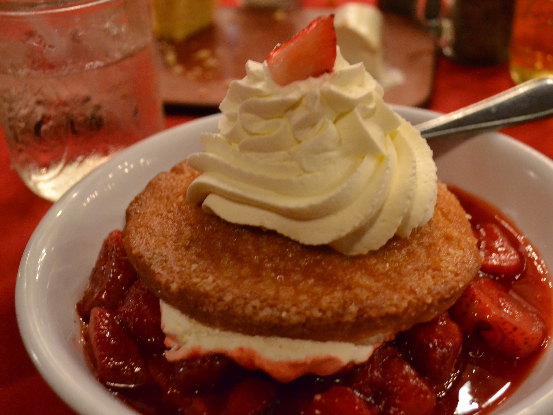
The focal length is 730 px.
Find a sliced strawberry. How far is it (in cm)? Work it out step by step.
Location: (498, 319)
Endpoints: (460, 296), (541, 344)
Apparent size = √((541 − 460)² + (344 − 296)²) = 94 px
True size ≈ 2.6 cm
Distance from the camera = focal length × true size / apparent size = 730 × 2.6 / 94 = 20.2 cm
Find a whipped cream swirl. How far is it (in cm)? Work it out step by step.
Location: (316, 162)
Endpoints: (202, 138), (434, 183)
Apparent size = √((434 − 202)² + (183 − 138)²) = 236 px
True size ≈ 6.3 cm
Distance from the camera = focal length × true size / apparent size = 730 × 6.3 / 236 = 19.5 cm
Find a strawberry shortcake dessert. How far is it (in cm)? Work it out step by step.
Location: (313, 276)
Endpoints: (98, 262), (548, 287)
Apparent size = √((548 − 98)² + (287 − 262)²) = 451 px
True size ≈ 11.9 cm
Distance from the camera = focal length × true size / apparent size = 730 × 11.9 / 451 = 19.3 cm
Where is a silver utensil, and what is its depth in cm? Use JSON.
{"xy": [505, 109], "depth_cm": 25.2}
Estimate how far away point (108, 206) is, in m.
0.23
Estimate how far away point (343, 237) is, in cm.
18.9
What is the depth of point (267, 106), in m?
0.19
